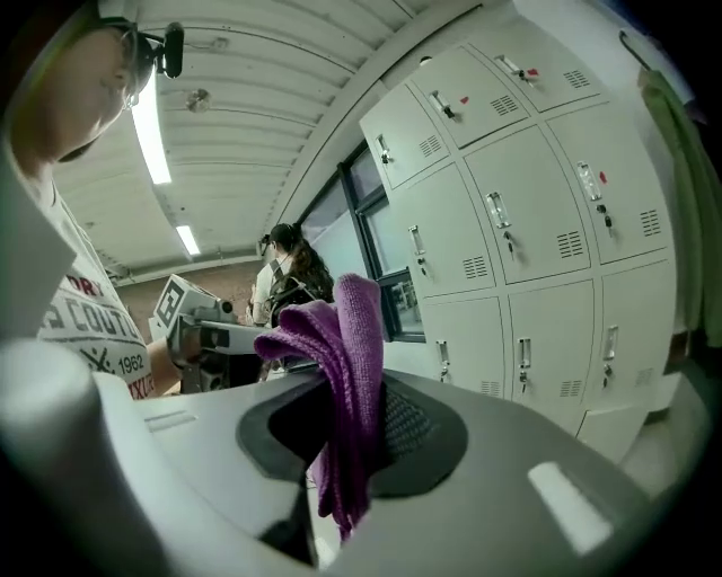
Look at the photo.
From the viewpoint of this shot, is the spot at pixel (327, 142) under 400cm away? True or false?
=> True
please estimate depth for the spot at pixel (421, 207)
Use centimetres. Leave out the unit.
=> 58.9
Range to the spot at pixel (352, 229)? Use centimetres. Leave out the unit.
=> 215.3
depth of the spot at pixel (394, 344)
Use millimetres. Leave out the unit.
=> 1856
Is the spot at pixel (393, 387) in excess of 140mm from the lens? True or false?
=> False
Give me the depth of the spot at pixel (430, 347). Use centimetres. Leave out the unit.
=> 67.1
